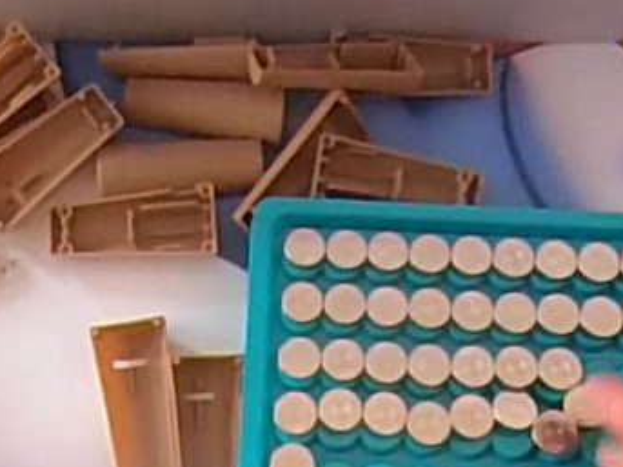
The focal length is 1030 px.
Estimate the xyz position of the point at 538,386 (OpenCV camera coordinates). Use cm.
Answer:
(6.0, 4.0, 27.9)

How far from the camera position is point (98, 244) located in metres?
0.301

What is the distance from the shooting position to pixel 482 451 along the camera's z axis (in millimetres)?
278

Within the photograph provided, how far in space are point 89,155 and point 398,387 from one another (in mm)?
111

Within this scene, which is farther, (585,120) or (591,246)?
(585,120)

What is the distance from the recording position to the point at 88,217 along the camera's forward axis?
302mm

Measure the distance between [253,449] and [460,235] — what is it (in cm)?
8.2

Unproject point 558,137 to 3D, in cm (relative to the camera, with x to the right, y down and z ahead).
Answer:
(7.6, -3.0, 32.6)

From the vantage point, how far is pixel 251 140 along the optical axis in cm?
31.2

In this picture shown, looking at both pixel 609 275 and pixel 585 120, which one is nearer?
pixel 609 275

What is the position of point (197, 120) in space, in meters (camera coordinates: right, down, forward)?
(-0.035, -0.034, 0.311)

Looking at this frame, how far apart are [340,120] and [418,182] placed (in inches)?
1.23

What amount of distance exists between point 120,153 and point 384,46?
87 mm

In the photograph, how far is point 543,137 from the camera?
0.325 metres

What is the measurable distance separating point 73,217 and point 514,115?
13.9 cm

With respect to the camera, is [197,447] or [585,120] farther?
[585,120]

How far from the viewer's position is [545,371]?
28.0 cm

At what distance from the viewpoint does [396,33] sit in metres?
0.322

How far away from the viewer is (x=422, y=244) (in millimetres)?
290

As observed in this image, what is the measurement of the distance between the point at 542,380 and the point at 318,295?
6.3 centimetres

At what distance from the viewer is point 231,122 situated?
1.022ft
